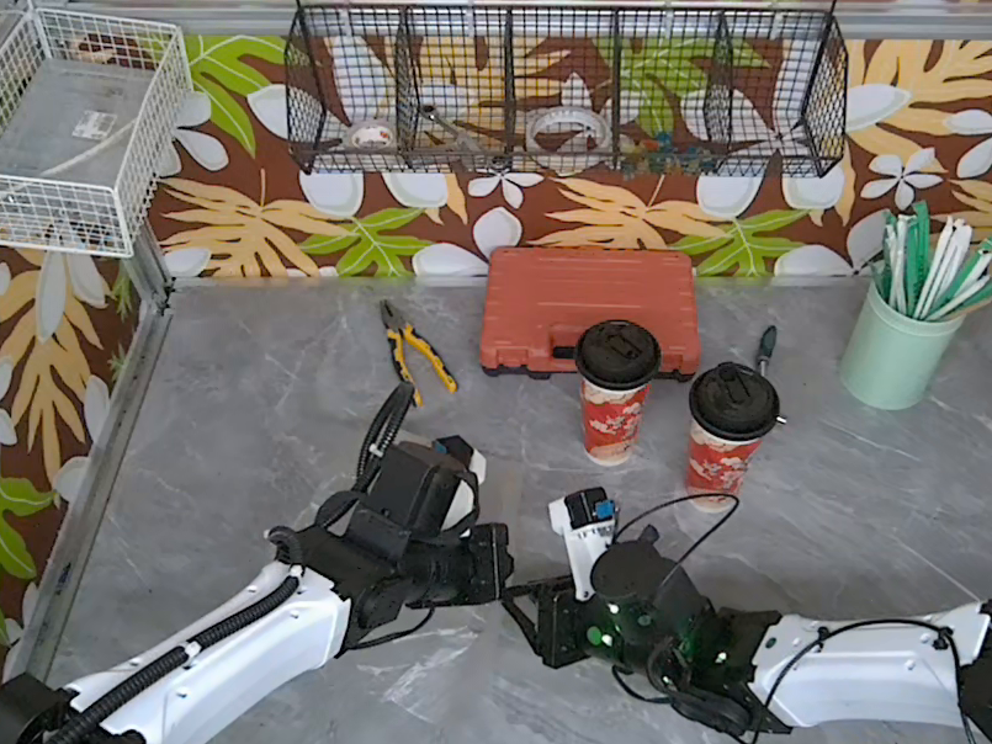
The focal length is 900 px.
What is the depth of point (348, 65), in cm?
98.1
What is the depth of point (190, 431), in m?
1.09
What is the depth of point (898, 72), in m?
1.02
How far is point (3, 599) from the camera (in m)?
0.92
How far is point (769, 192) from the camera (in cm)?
115.3
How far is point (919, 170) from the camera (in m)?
1.13
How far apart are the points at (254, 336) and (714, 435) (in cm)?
62.6
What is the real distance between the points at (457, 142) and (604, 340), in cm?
26.9
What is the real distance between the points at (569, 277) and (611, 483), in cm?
29.5
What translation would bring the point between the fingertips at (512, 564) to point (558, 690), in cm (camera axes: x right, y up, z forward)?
4.5, -12.6, 1.6
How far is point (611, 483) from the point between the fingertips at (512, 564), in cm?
21.2
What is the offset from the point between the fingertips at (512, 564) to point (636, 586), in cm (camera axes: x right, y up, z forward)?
9.8, 2.7, -20.7
